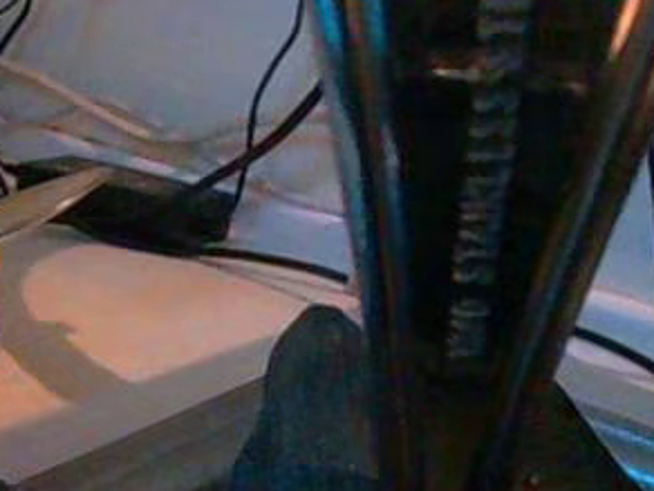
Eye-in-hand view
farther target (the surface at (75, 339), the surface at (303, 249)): the surface at (303, 249)
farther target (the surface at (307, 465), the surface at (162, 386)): the surface at (162, 386)
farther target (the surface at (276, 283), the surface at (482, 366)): the surface at (276, 283)
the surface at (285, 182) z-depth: 55.0 cm
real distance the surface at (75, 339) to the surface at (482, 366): 37.2 cm
